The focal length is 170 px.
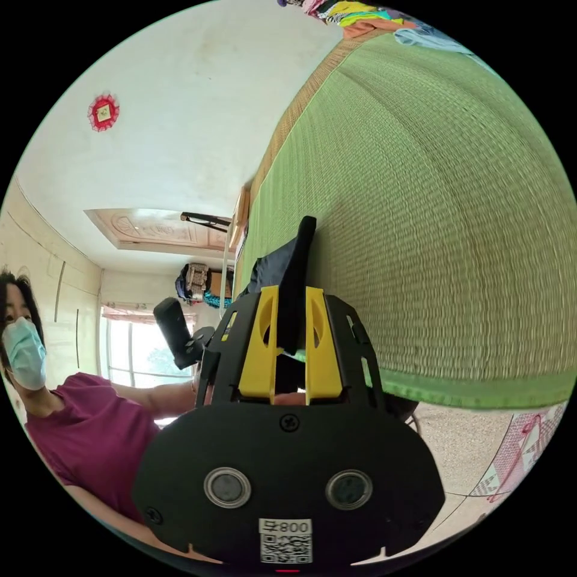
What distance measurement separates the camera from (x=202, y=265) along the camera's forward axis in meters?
3.768

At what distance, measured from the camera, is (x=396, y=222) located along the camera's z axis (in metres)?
0.214

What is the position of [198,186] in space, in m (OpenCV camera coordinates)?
(-1.056, -1.223, 1.516)

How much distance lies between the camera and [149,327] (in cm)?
402.2

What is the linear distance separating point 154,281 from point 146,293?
0.439m

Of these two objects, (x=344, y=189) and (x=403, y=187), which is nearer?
(x=403, y=187)

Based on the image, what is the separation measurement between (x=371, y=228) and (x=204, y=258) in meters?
3.986

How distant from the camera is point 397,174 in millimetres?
201

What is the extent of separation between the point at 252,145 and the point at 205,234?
2.165 meters

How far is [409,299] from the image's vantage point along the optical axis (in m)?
0.194

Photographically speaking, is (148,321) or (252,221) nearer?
(252,221)

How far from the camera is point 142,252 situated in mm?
2881

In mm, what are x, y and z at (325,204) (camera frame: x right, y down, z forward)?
(85, -226, 389)

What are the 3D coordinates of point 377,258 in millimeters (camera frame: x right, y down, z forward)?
(137, -57, 248)

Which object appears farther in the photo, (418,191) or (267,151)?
(267,151)

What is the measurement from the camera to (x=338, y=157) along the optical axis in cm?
34.0

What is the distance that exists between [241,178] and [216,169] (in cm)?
29.0

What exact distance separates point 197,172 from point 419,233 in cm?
200.7

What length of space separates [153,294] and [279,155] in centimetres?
521.9

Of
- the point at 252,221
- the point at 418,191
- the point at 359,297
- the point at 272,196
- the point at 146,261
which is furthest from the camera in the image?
the point at 146,261

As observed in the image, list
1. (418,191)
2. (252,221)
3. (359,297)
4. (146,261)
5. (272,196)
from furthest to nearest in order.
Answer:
1. (146,261)
2. (252,221)
3. (272,196)
4. (359,297)
5. (418,191)

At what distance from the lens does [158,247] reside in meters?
2.989

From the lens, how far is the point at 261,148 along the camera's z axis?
115.6 cm
